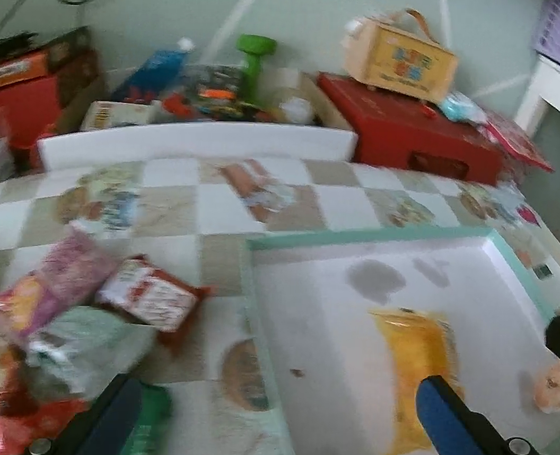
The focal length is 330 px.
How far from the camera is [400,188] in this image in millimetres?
383

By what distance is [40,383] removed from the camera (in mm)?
157

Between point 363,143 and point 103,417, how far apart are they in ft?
1.54

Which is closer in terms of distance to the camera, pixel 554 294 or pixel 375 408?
pixel 375 408

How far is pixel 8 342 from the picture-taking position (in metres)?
0.16

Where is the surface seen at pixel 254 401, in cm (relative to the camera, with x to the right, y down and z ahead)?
(-1.6, 10.7, 18.2)

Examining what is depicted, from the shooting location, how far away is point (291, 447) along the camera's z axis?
14.5cm

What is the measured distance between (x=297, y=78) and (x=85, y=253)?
0.57 metres

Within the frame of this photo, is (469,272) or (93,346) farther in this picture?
(469,272)

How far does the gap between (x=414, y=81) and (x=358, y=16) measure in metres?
0.17

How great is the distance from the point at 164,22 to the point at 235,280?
548mm

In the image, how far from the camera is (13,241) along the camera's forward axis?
23.8 centimetres

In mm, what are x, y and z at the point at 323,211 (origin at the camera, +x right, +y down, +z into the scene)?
(43, -16, 326)

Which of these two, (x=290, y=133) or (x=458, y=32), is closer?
(x=290, y=133)

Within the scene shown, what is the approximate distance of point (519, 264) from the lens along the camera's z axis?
285 millimetres

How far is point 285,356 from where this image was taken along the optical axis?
206 mm

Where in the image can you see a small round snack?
(553,387)

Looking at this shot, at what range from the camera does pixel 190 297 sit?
0.21 meters
